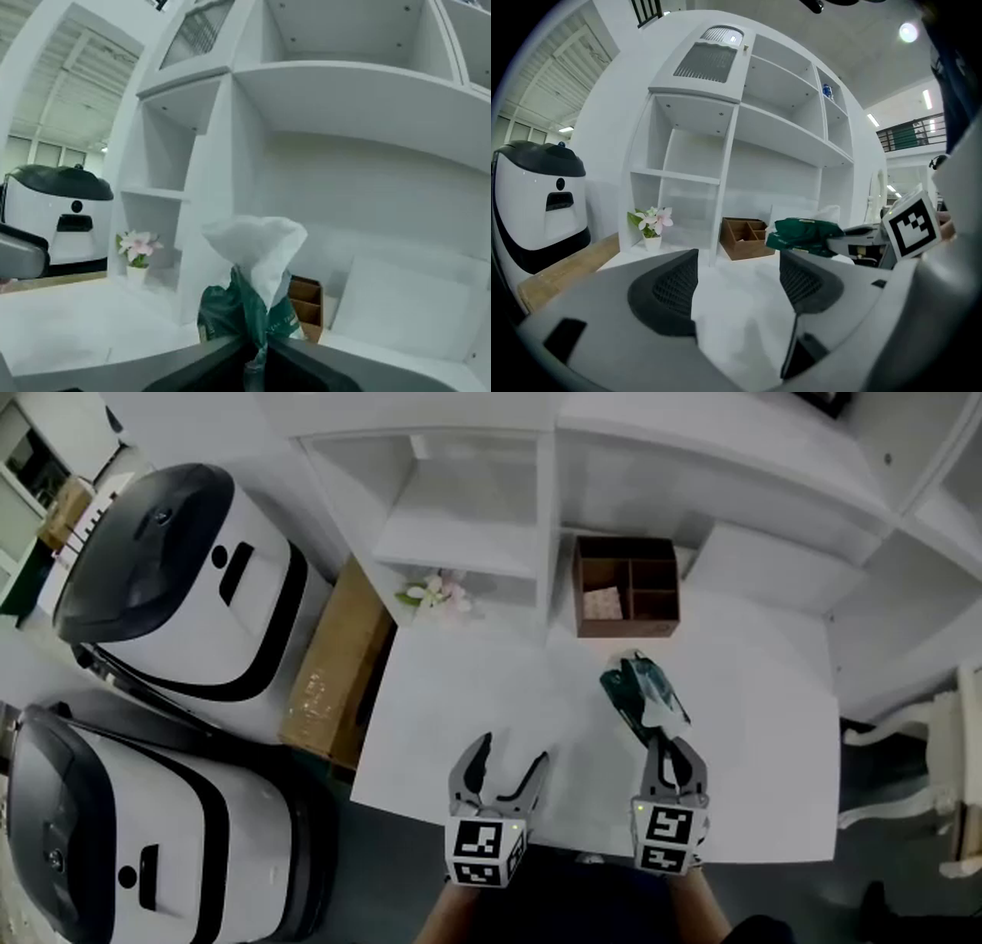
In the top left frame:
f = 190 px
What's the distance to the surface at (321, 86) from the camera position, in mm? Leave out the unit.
333
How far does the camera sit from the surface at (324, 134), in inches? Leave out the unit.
20.9
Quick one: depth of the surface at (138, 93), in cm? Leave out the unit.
47.5
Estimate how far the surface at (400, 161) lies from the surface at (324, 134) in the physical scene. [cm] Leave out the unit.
22.2
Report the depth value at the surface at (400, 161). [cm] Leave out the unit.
42.5
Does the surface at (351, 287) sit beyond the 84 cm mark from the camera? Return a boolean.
false
